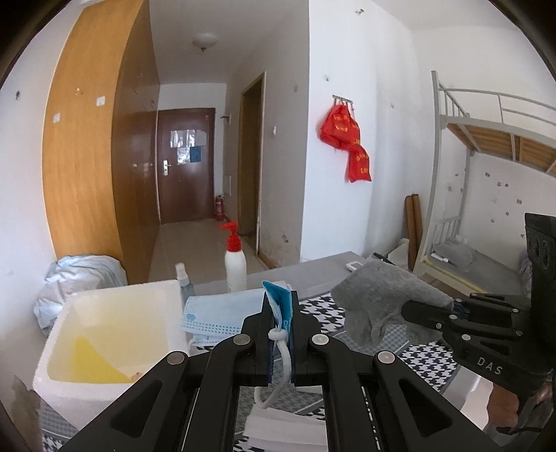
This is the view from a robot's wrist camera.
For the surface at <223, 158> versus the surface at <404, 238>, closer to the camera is the surface at <404, 238>.
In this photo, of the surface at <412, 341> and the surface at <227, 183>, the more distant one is the surface at <227, 183>.
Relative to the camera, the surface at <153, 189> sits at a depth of 2.8 metres.
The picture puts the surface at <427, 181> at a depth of 2.1 metres.
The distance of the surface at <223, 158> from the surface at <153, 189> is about 1.3 metres.
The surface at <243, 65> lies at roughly 2.2 metres from the camera.
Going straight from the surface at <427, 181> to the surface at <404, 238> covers 0.8 metres.
